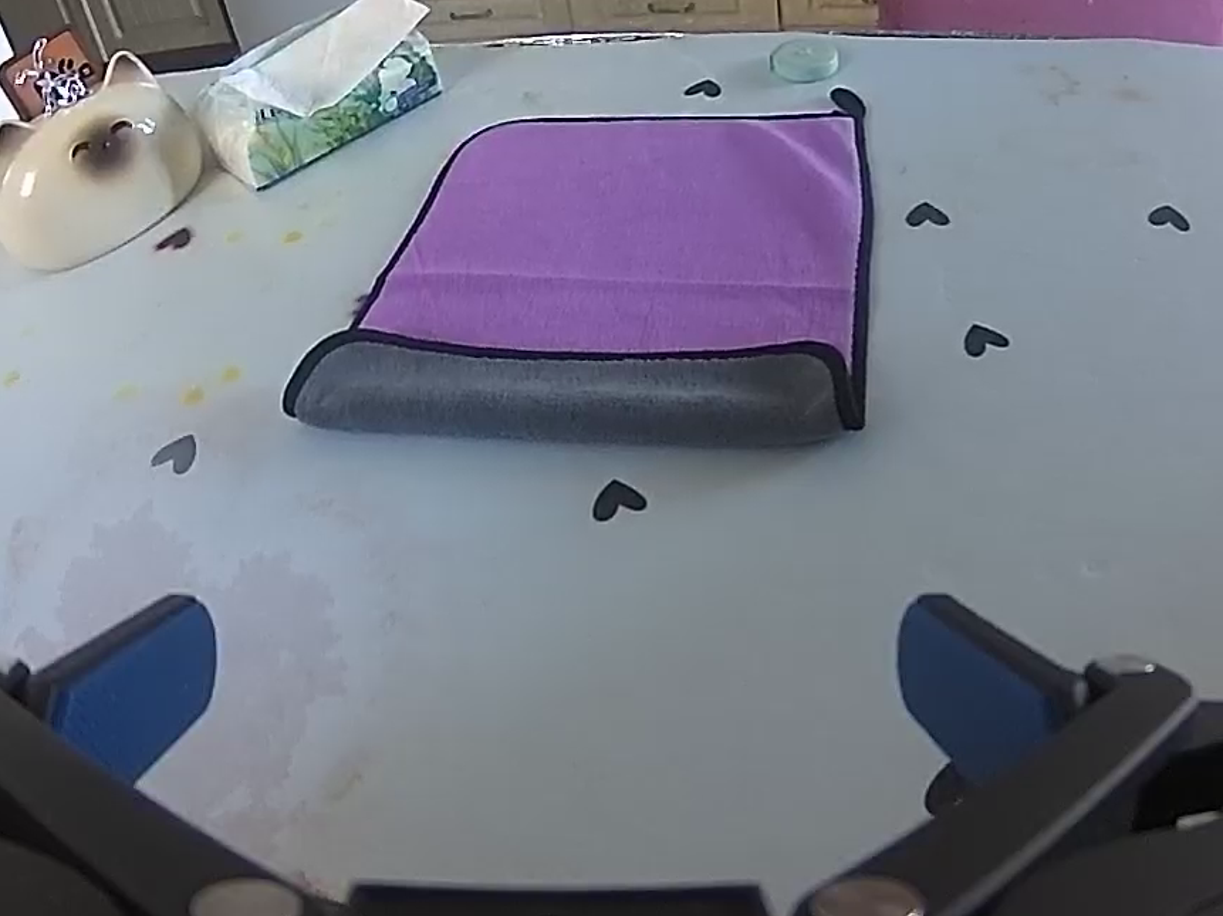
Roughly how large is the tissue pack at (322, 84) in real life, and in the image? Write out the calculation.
Actual size ≈ 18.1 cm
Opposite edges: (211, 144), (419, 34)
Size in the image = √((419 − 211)² + (144 − 34)²) = 235 px
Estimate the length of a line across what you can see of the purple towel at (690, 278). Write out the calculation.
Actual size ≈ 29.4 cm
Opposite edges: (382, 278), (864, 278)
Size in the image = 864 − 382 = 482 px
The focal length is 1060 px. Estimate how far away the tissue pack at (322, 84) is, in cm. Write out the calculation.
Depth = focal length × actual size / size in the image = 1060 × 18.1 / 235 = 81.6 cm
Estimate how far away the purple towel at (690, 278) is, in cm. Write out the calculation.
Depth = focal length × actual size / size in the image = 1060 × 29.4 / 482 = 64.7 cm
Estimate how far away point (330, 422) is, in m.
0.56
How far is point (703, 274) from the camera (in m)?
0.61
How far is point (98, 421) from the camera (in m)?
0.61
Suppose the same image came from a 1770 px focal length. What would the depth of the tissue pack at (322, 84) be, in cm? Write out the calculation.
Depth = focal length × actual size / size in the image = 1770 × 18.1 / 235 = 136.3 cm
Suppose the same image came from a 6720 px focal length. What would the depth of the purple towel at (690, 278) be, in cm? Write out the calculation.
Depth = focal length × actual size / size in the image = 6720 × 29.4 / 482 = 409.9 cm
